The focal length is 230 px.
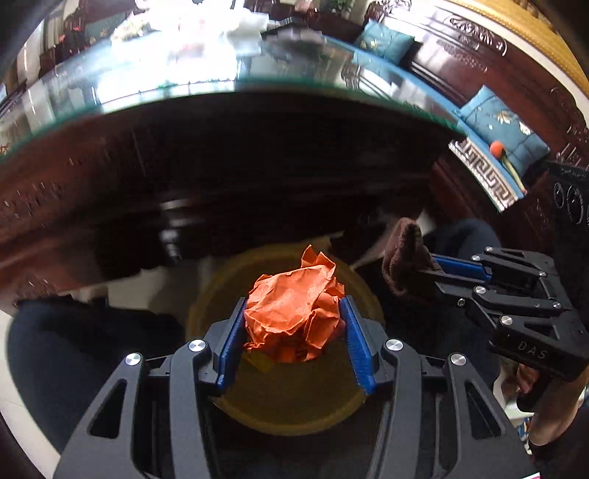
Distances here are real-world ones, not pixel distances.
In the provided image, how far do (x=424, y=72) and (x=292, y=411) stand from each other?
5.917 ft

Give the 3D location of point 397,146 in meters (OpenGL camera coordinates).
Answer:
(0.147, 0.143, -0.283)

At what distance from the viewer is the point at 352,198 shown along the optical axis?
0.347m

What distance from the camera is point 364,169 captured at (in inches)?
12.17

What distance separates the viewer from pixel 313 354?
0.092 meters

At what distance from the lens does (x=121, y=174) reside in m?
0.169

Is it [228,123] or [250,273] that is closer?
[228,123]

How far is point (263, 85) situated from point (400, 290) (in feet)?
0.583

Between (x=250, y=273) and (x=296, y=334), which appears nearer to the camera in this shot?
(x=296, y=334)

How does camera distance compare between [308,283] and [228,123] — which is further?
[228,123]

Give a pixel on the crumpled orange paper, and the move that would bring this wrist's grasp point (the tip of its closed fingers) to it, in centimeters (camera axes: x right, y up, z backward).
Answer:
(295, 305), offset (0.0, 0.9, 3.7)

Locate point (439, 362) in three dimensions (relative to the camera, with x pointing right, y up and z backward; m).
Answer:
(0.053, -0.043, -0.062)

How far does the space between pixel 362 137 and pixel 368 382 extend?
265 millimetres

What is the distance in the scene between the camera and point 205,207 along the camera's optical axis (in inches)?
9.95

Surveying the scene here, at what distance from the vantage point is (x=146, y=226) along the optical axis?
0.230 metres

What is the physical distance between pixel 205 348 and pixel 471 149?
0.869 m

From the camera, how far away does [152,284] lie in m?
0.501

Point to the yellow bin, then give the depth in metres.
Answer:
(295, 409), 0.256 metres

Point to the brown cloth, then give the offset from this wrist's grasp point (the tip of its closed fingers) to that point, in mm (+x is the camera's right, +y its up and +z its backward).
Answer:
(403, 254), offset (63, 30, 9)

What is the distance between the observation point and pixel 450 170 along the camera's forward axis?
64.3 centimetres
